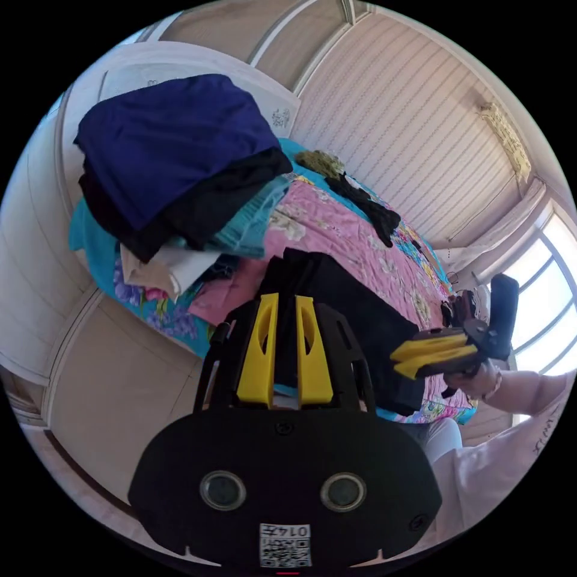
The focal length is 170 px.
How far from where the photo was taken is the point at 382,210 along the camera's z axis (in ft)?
3.365

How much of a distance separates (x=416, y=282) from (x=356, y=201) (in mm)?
646

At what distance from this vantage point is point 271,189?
258 millimetres

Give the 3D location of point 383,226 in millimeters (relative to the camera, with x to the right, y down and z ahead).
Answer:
(556, -415, 894)

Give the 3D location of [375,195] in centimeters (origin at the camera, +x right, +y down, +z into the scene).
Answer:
(95.8, -113.2, 160.7)

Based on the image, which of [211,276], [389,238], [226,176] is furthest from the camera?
[389,238]

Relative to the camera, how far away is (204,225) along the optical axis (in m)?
0.172

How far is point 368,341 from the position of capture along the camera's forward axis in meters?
0.353

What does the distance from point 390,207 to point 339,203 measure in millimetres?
1346

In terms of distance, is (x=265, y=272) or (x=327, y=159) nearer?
(x=265, y=272)

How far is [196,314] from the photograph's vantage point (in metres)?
0.266

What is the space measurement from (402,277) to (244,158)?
84.2 cm

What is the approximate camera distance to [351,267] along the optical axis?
0.539m

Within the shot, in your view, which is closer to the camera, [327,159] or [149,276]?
[149,276]

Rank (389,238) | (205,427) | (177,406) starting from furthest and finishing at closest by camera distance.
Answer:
(389,238) > (177,406) > (205,427)

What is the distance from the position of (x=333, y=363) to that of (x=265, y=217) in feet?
0.960

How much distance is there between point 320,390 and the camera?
62 mm

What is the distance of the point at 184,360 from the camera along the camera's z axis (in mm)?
672

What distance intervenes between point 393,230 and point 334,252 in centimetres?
83.5

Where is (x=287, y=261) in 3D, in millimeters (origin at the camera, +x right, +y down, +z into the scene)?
(-8, -62, 316)

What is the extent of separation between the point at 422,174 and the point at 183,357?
8.863 feet

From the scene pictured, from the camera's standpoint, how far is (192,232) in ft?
0.531
